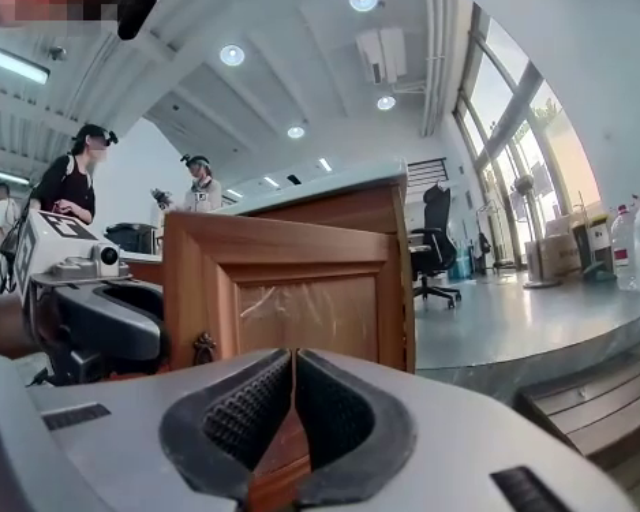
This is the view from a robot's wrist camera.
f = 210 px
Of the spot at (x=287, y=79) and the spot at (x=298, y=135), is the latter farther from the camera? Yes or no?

Yes

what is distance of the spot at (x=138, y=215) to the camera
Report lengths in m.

2.66 m

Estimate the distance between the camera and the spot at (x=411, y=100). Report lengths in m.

5.34 m

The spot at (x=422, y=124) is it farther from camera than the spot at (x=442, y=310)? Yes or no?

Yes

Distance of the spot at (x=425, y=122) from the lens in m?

5.43 m

